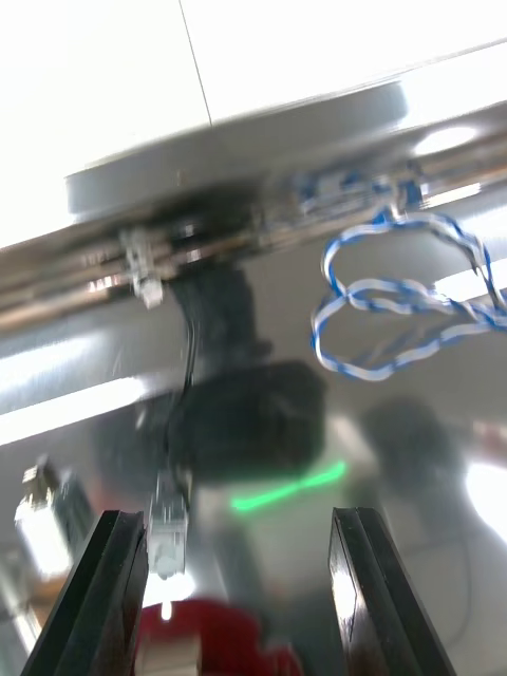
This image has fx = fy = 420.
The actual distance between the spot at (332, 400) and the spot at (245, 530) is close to five centimetres.
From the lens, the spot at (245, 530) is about thirteen centimetres away.
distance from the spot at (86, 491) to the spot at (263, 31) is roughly fourteen centimetres
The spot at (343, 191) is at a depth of eleven centimetres.
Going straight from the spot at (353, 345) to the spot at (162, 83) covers nine centimetres.
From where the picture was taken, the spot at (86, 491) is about thirteen centimetres away.
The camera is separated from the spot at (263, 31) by eleven centimetres.
